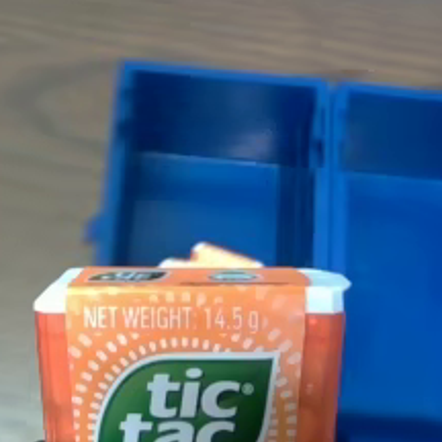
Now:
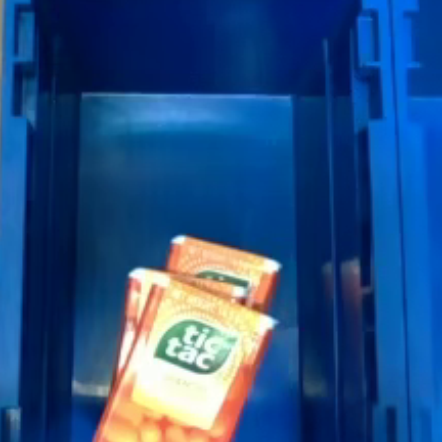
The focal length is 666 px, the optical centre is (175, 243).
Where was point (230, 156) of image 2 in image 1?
[236, 200]
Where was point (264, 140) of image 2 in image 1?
[258, 189]
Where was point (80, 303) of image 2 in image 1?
hidden
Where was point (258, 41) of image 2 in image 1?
[258, 126]
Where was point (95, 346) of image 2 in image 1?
hidden
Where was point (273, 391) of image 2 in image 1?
hidden
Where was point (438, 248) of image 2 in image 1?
[371, 269]
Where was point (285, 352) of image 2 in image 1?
hidden
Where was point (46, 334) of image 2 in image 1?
hidden
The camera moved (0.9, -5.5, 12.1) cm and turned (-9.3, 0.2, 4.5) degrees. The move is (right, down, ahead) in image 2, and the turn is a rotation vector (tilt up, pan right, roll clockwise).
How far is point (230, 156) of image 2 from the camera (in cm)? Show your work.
Match in image 1: (236, 200)
Lens distortion: small
Without the rotation = (236, 200) rotated by (9.3, -0.2, -4.5) degrees = (227, 85)
Shift in y = 85 - 156 = -71 px
Pixels from centre = 85 - 243 = -158 px
Depth = (focal length * move down - pixels from centre * move ahead) / shift = (666 * (-5.5) - (-158) * 12.1) / (-71) = (-3663 - (-1911.8)) / (-71) = -1751.2 / (-71) = 24.7 cm
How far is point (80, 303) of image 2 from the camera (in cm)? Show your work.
Match in image 1: hidden, so can't triangulate
Depth: about 23.5 cm
